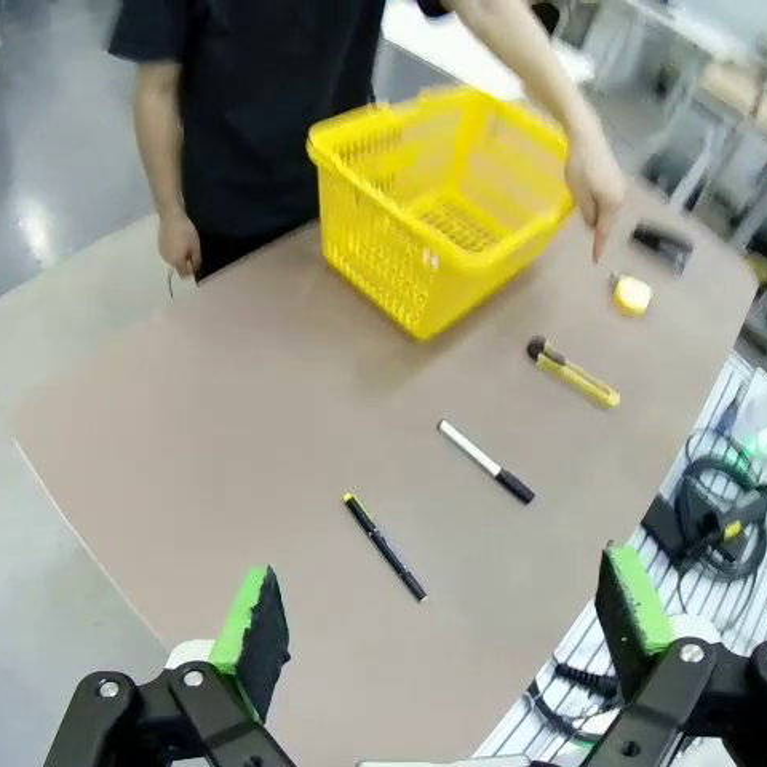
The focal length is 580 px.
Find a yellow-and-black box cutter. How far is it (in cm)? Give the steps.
Pixel: (572, 371)
Edges: (529, 344), (615, 407)
Apparent size = sqrt((615 - 529)^2 + (407 - 344)^2) = 107 px
Real size ≈ 14.4 cm
Distance from the camera = focal length * real size / apparent size = 580 * 14.4 / 107 = 78.1 cm
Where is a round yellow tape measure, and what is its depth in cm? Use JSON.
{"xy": [631, 293], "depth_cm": 84.9}
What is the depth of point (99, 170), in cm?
206.1
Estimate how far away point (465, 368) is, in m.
0.716
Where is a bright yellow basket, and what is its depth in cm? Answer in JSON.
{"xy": [435, 202], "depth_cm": 87.4}
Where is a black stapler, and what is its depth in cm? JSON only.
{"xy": [665, 243], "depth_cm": 94.5}
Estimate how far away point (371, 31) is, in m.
0.760
